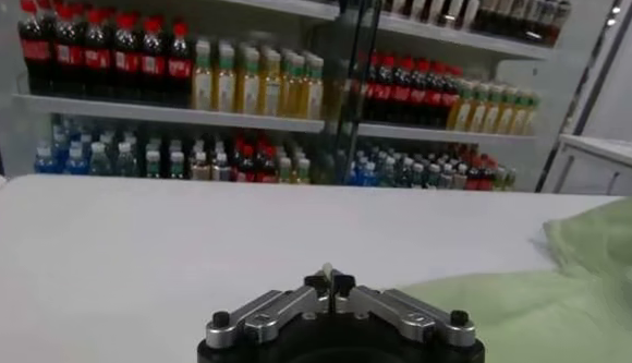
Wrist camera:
please estimate depth for the spot at column 263, row 200 0.45 meters
Tell me how far into the scene the spot at column 368, row 189 sits, measured from the camera. 0.54 meters
I want to know how far the spot at column 411, row 96 is from the camera. 1.35 meters
What's farther from the viewpoint: the spot at column 499, row 104 or the spot at column 534, row 330? the spot at column 499, row 104
Is the spot at column 606, row 339 less than 0.2 meters away from where the picture was taken? Return a boolean. false
I want to know how far the spot at column 411, row 96 is from the spot at column 499, row 104. 0.42 meters
